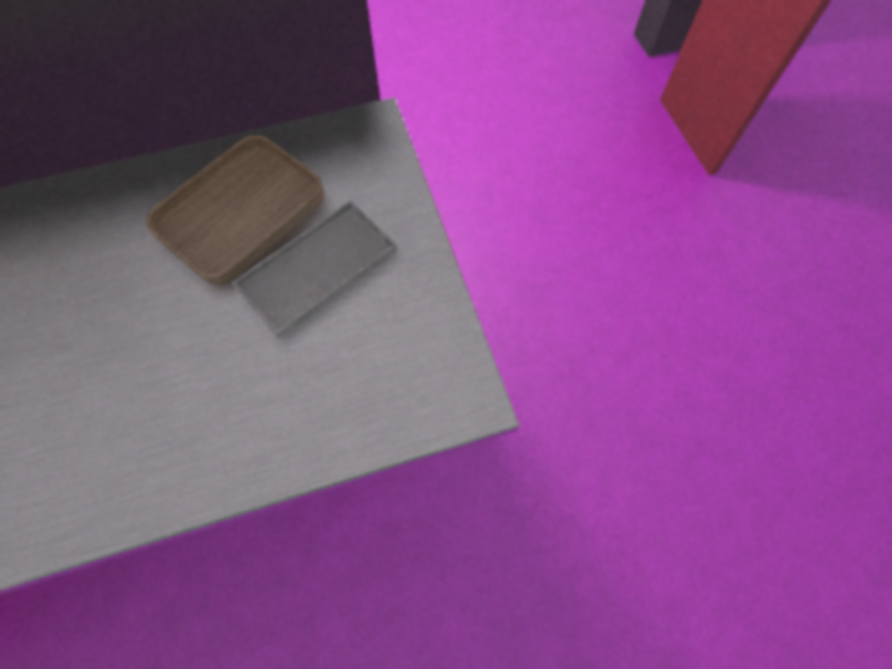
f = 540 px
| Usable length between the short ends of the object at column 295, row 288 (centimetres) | 20 |
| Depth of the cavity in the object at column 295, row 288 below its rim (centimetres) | 1 |
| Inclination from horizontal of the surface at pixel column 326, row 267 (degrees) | 0 |
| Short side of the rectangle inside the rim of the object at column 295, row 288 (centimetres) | 10 |
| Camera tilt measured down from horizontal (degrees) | 66 |
